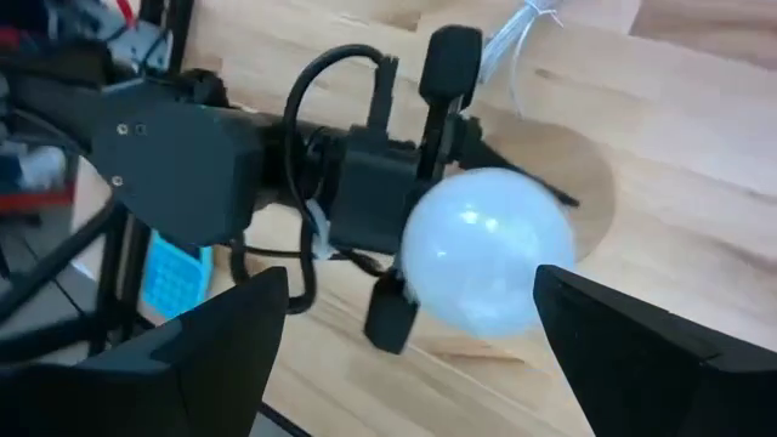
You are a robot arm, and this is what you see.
The arm's lateral step to align the jaws with the bulb at pixel (x=487, y=253) is 2.1 centimetres to the right.
Measured along the approach axis, the fingertips are short of the bulb at pixel (x=487, y=253) by 1.8 centimetres.
